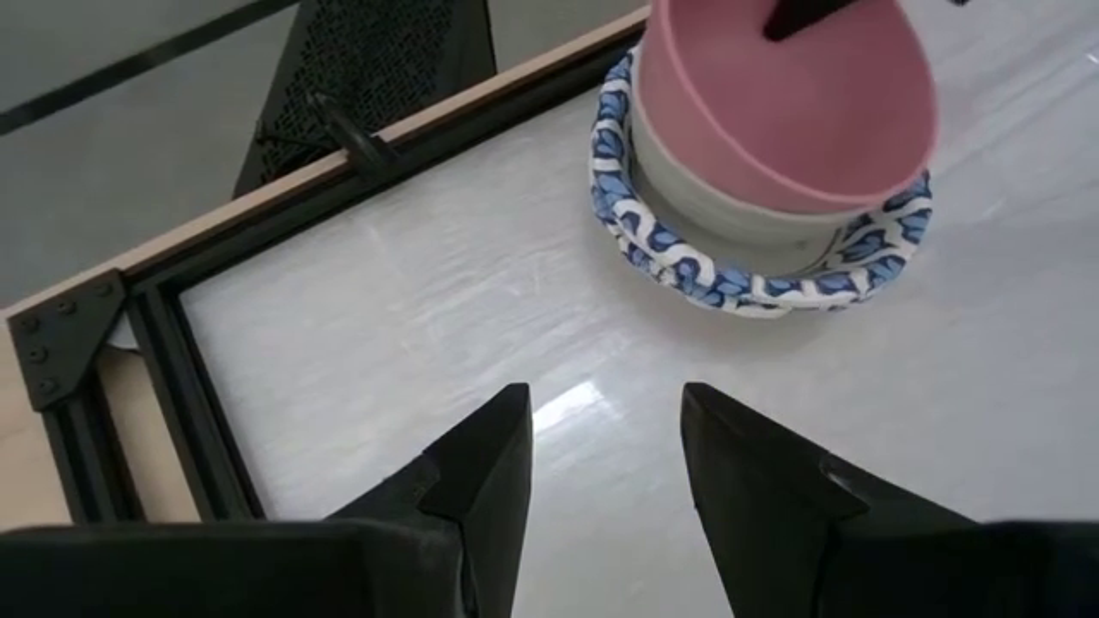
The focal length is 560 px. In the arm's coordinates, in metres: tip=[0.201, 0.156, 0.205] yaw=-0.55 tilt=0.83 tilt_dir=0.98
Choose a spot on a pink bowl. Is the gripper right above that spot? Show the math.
Pink bowl: pixel (795, 119)
Spot straight below the gripper: (559, 527)
Error right in the picture: about 0.121 m
Error up in the picture: about 0.193 m
Picture right, in the arm's axes = (cos(yaw), sin(yaw)) = (cos(-0.55), sin(-0.55)) = (0.853, -0.523)
Picture up, in the arm's axes = (-sin(yaw), cos(yaw)) = (0.523, 0.853)
Move = error right * picture right + error up * picture up = 0.121 * (0.853, -0.523) + 0.193 * (0.523, 0.853) = (0.204, 0.101) m
New position = tip + move = (0.201, 0.156) + (0.204, 0.101) = (0.405, 0.257) m
Length of the move = sqrt(0.204^2 + 0.101^2) = 0.228 m
Lined up (within 0.02 m)? 0.228 >= 0.02, so no
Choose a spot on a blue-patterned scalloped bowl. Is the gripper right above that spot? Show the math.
Blue-patterned scalloped bowl: pixel (871, 249)
Spot straight below the gripper: (559, 527)
Error right in the picture: about 0.160 m
Error up in the picture: about 0.130 m
Picture right, in the arm's axes = (cos(yaw), sin(yaw)) = (cos(-0.55), sin(-0.55)) = (0.853, -0.523)
Picture up, in the arm's axes = (-sin(yaw), cos(yaw)) = (0.523, 0.853)
Move = error right * picture right + error up * picture up = 0.160 * (0.853, -0.523) + 0.130 * (0.523, 0.853) = (0.204, 0.027) m
New position = tip + move = (0.201, 0.156) + (0.204, 0.027) = (0.405, 0.183) m
Length of the move = sqrt(0.204^2 + 0.027^2) = 0.206 m
Lined up (within 0.02 m)? 0.206 >= 0.02, so no
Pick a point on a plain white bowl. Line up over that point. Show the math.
Plain white bowl: pixel (742, 222)
Spot straight below the gripper: (559, 527)
Error right in the picture: about 0.079 m
Error up in the picture: about 0.121 m
Picture right, in the arm's axes = (cos(yaw), sin(yaw)) = (cos(-0.55), sin(-0.55)) = (0.853, -0.523)
Picture up, in the arm's axes = (-sin(yaw), cos(yaw)) = (0.523, 0.853)
Move = error right * picture right + error up * picture up = 0.079 * (0.853, -0.523) + 0.121 * (0.523, 0.853) = (0.131, 0.062) m
New position = tip + move = (0.201, 0.156) + (0.131, 0.062) = (0.332, 0.218) m
Length of the move = sqrt(0.131^2 + 0.062^2) = 0.145 m
Lined up before moving (within 0.02 m)? 0.145 >= 0.02, so no
